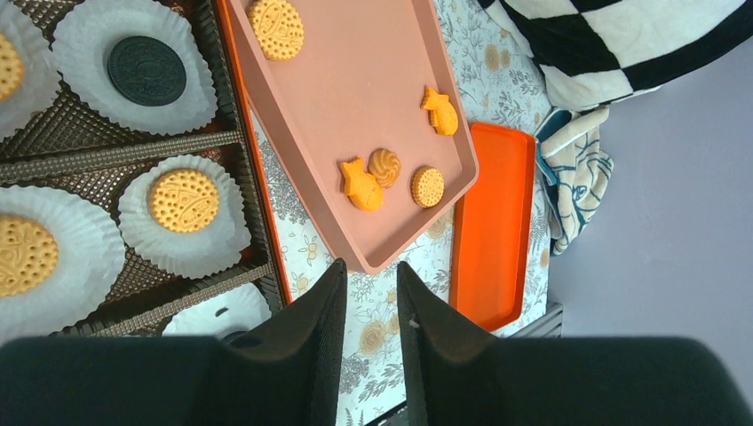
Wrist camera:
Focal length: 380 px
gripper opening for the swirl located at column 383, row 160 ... 3.5 centimeters
